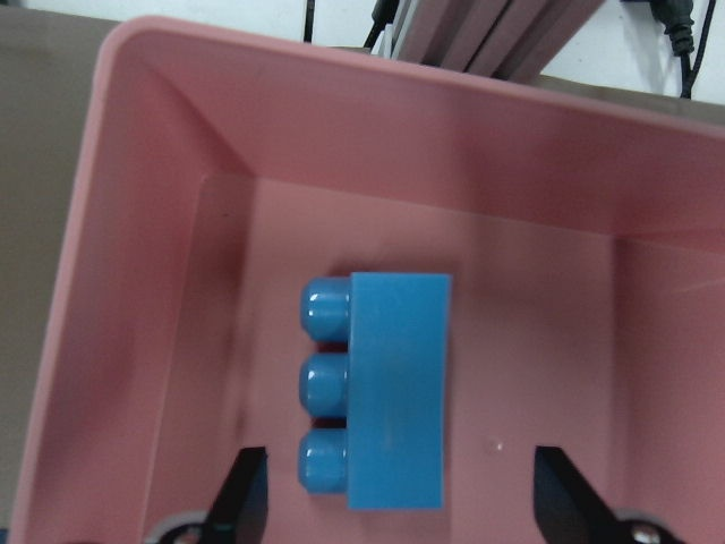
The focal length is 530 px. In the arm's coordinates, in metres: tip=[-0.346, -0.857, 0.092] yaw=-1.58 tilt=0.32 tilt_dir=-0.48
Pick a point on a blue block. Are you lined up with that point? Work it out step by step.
Blue block: at (383, 384)
Where the gripper would land: (378, 439)
Error right in the picture ≈ 0.003 m
Error up in the picture ≈ 0.022 m
Picture right, in the arm's axes = (cos(yaw), sin(yaw)) = (cos(-1.58), sin(-1.58)) = (-0.009, -1.000)
Picture up, in the arm's axes = (-sin(yaw), cos(yaw)) = (1.000, -0.009)
Move = error right · picture right + error up · picture up = 0.003 · (-0.009, -1.000) + 0.022 · (1.000, -0.009) = (0.022, -0.003) m
New position = tip + move = (-0.346, -0.857) + (0.022, -0.003) = (-0.324, -0.860) m
Length of the move = √(0.022² + (-0.003)²) = 0.022 m
Lined up (within 0.02 m)? 0.022 ≥ 0.02, so no
